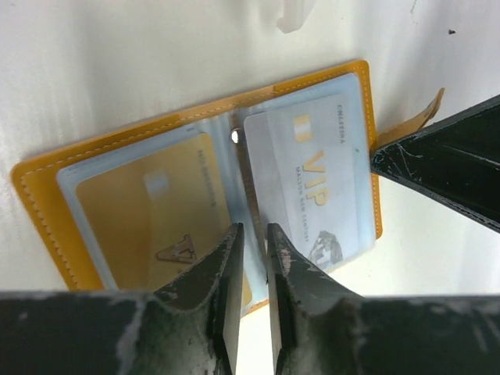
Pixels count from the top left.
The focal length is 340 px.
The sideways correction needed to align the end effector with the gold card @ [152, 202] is 37 millimetres to the left.
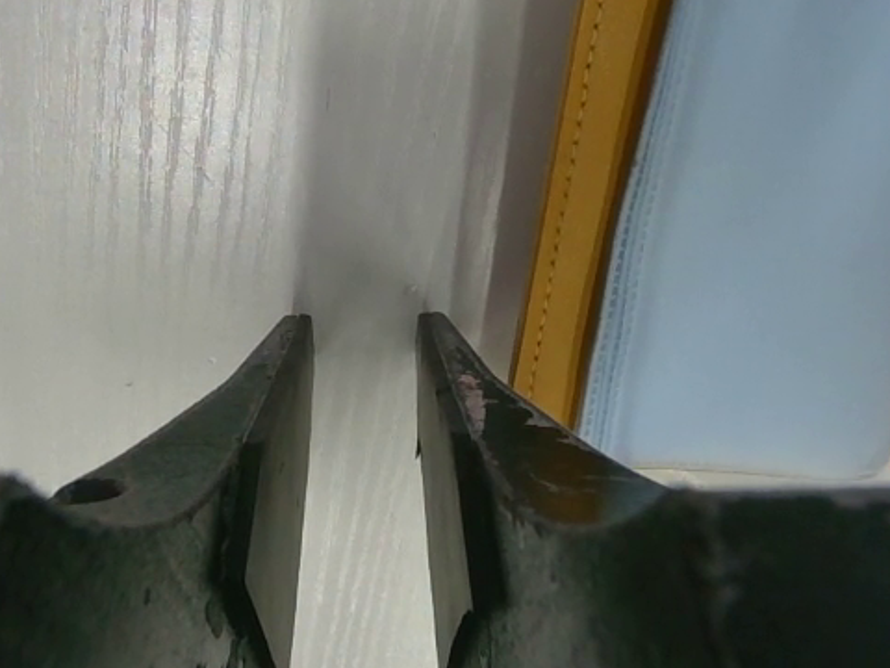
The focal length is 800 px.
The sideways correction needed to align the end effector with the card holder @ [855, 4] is 75 millimetres to the right.
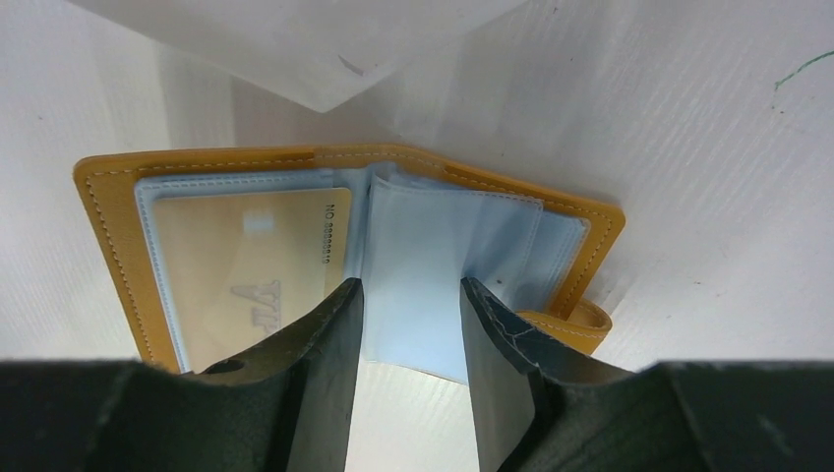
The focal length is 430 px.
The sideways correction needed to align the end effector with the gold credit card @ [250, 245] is 50 millimetres to the left.
